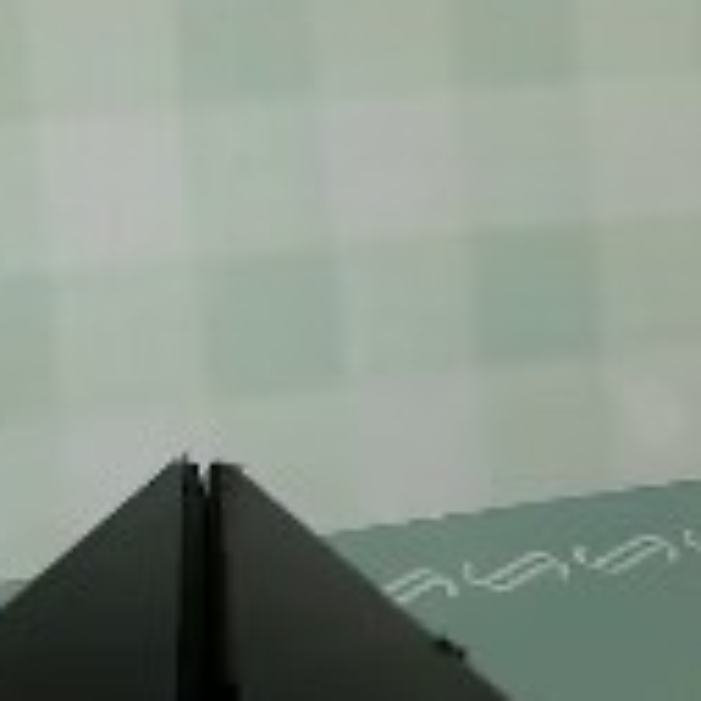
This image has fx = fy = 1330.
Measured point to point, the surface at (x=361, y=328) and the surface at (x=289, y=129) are 6 centimeters apart.
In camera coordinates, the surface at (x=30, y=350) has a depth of 33 centimeters.
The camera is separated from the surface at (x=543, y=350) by 38 centimeters.
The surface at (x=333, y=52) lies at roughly 35 centimeters from the camera.
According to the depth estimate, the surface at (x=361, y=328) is 36 centimeters from the camera.
